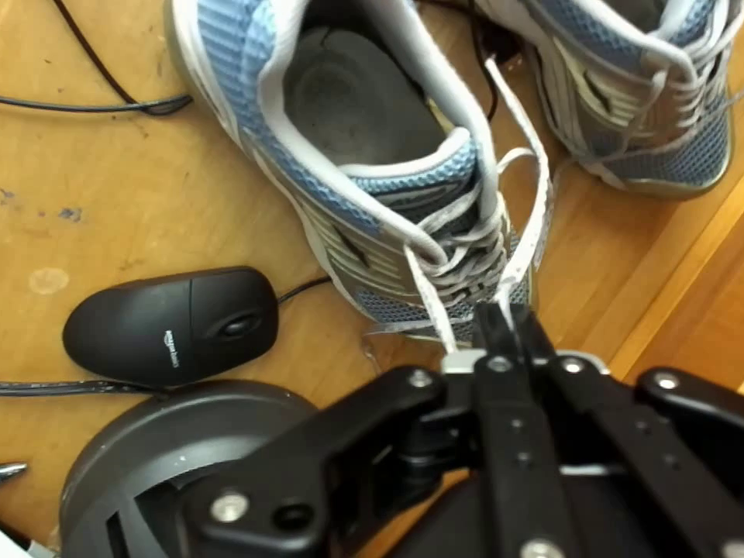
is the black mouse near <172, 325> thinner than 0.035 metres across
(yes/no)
No
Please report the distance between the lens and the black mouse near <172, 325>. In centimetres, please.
28.4
